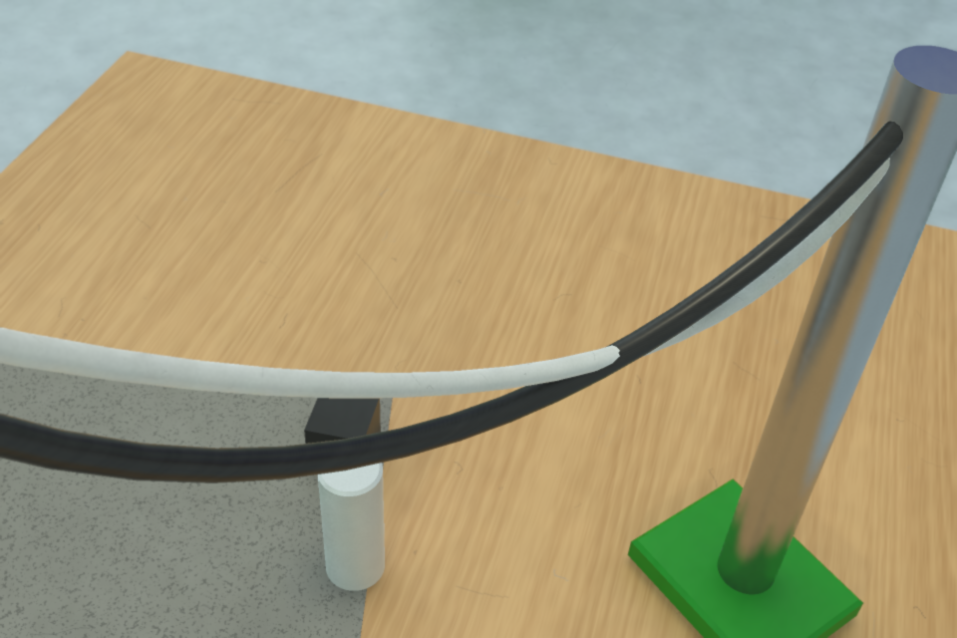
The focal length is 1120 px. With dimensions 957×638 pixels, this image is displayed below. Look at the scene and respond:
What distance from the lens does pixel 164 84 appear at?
30.87 inches

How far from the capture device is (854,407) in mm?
597

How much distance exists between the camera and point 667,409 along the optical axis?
0.589 meters

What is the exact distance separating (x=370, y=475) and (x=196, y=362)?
25.0 cm

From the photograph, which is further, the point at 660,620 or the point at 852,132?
the point at 852,132

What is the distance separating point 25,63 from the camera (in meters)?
1.964

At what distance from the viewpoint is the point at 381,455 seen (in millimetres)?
264

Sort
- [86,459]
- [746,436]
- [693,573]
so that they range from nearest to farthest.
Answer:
[86,459], [693,573], [746,436]

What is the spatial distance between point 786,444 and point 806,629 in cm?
10.7

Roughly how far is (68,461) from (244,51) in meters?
1.924

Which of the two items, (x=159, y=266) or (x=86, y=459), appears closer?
(x=86, y=459)

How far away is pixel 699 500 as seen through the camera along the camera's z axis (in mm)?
529

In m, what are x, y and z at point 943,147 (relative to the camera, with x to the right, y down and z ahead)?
(0.135, -0.050, 0.324)

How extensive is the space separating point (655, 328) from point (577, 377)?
0.095 feet

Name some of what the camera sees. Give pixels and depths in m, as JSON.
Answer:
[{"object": "cylinder", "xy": [353, 525], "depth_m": 0.465}]

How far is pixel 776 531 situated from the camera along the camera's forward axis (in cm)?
45.9

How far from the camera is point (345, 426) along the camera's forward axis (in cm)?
53.2

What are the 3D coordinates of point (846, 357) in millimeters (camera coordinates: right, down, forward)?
(127, 13, 386)
